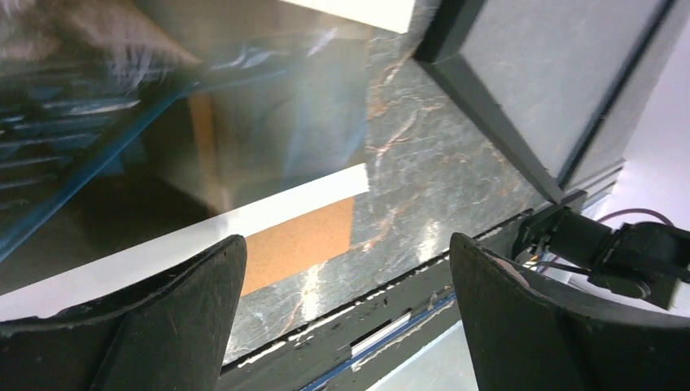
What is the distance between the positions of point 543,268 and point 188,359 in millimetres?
551

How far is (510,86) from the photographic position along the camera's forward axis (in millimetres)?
263

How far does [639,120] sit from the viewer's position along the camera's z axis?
616mm

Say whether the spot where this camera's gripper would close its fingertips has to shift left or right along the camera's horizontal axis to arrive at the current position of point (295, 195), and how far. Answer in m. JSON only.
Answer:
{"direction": "left", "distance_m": 0.025}

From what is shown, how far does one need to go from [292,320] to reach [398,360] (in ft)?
0.55

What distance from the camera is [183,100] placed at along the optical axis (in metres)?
0.12

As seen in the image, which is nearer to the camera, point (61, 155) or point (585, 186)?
point (61, 155)

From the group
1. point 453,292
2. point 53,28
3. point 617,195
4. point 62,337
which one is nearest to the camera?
point 62,337

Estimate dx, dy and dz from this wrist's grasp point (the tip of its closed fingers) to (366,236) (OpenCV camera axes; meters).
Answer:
(0.012, 0.007, 0.077)

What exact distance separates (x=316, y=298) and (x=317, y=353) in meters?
0.05

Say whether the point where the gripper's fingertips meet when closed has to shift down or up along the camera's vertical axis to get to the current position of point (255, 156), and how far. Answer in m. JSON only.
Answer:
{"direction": "up", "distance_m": 0.035}

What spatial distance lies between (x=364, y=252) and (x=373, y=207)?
0.03 meters

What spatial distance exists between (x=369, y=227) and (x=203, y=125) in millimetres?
126

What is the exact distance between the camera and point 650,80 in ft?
1.73

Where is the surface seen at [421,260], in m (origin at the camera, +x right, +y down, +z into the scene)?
(0.059, 0.052, 0.289)

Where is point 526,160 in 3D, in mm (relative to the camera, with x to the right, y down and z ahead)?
(157, -32, 311)

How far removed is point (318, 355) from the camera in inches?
9.75

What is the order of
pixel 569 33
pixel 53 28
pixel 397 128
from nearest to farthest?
pixel 53 28
pixel 397 128
pixel 569 33

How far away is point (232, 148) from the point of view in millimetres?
139

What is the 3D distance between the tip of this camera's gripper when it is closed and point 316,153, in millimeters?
46

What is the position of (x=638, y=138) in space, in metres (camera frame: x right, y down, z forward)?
(0.516, -0.105, 0.624)

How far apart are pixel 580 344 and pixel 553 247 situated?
451mm

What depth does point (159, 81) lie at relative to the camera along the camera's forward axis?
4.46 inches

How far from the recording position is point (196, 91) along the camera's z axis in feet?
0.40

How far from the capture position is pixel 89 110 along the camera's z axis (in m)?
0.10

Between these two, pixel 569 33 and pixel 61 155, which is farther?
pixel 569 33

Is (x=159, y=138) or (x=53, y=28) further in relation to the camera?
(x=159, y=138)
